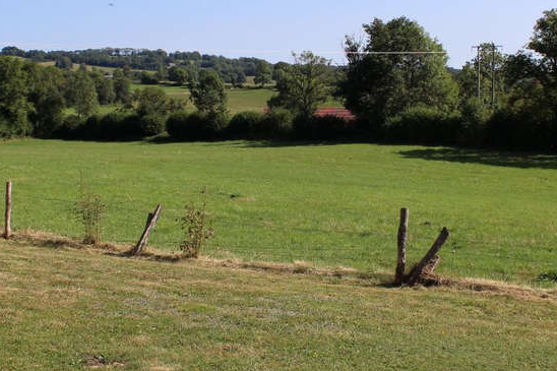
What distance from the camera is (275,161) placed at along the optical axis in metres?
55.8

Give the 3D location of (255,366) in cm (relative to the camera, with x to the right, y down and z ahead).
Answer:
(-27, 208, 887)

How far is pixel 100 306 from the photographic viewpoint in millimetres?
11513

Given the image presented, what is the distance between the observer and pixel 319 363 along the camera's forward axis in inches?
358

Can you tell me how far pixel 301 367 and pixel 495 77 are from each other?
231ft

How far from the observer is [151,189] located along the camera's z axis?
36.8 meters

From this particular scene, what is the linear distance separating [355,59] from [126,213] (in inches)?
1966

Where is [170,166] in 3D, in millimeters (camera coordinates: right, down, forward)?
(-7411, -1357, 51162)

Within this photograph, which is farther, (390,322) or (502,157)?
(502,157)

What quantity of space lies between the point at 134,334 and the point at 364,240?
13.7 m

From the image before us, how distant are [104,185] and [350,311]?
2807 centimetres

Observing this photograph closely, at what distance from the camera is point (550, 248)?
74.3 ft

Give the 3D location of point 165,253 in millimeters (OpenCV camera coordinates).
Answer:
(-2629, 1558, 17488)

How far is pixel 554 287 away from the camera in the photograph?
15.3 metres

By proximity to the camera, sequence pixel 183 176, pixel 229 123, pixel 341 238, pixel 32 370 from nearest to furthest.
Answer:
pixel 32 370
pixel 341 238
pixel 183 176
pixel 229 123

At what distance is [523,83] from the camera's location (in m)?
59.8

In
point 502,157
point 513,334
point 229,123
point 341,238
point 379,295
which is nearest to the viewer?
point 513,334

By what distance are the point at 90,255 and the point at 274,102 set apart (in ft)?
202

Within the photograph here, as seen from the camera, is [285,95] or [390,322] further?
[285,95]

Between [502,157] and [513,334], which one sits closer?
[513,334]

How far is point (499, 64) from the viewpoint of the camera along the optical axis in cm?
7178

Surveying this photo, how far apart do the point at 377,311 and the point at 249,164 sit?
42.4 meters

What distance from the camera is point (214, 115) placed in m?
76.7
